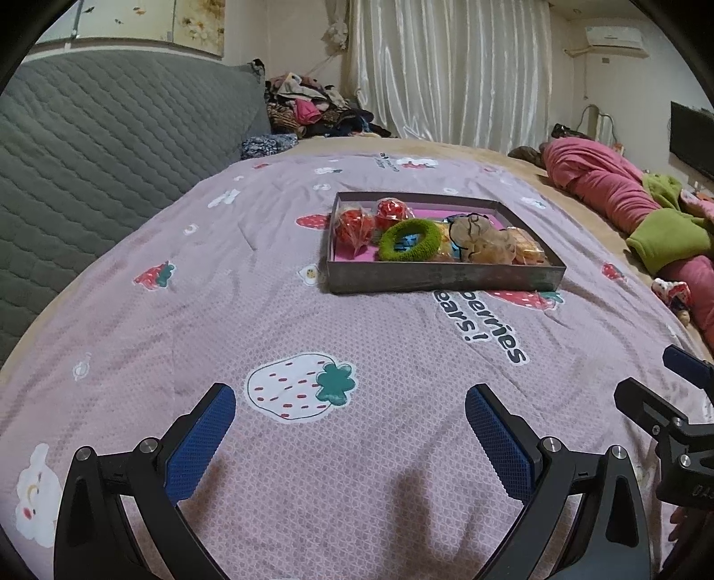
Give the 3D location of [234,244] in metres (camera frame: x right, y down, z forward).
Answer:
(-0.166, -0.085, 0.357)

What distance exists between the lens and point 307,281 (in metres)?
0.293

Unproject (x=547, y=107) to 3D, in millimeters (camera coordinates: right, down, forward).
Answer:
(2150, -2188, 1849)

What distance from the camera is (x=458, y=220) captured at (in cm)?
28.0

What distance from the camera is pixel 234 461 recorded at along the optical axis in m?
0.139

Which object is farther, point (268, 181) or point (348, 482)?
point (268, 181)

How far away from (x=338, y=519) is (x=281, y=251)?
30.3 centimetres

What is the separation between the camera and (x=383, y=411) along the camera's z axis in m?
0.172

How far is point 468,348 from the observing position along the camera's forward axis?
0.217 m

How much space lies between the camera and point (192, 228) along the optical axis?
404mm

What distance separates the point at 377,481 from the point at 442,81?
2.862m

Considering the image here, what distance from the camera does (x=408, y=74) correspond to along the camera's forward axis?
1.770 m

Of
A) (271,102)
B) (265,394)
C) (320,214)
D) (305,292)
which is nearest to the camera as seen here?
(265,394)

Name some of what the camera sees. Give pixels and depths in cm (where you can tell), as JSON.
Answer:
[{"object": "strawberry-print bedspread", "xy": [286, 338], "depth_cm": 22.4}, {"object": "green hair tie", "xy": [409, 241]}]

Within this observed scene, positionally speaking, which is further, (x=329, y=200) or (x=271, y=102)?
(x=271, y=102)

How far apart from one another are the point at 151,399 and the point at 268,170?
67.4cm

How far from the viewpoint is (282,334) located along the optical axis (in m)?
0.228

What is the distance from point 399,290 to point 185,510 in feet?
0.903
